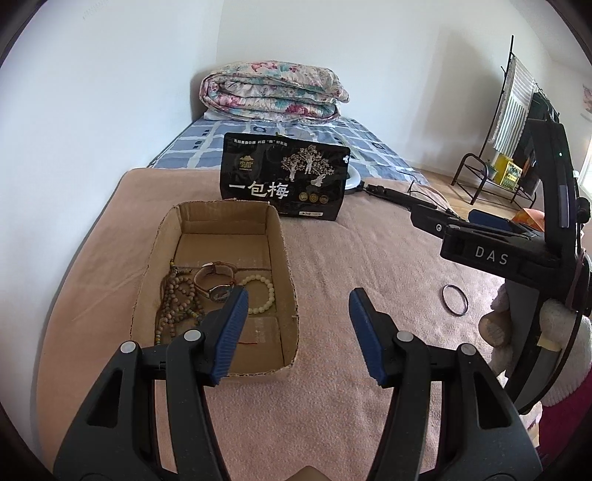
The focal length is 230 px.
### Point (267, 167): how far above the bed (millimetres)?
Around 87 millimeters.

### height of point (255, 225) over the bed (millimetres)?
Around 19 millimeters.

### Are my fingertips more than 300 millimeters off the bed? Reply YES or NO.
NO.

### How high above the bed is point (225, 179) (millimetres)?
Around 64 millimeters.

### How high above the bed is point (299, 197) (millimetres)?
Around 40 millimeters.

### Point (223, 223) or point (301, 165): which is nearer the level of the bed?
Point (223, 223).

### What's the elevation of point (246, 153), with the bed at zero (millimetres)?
Around 108 millimeters.

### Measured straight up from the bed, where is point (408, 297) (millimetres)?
Around 0 millimeters.

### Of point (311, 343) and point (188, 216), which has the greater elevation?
Point (188, 216).

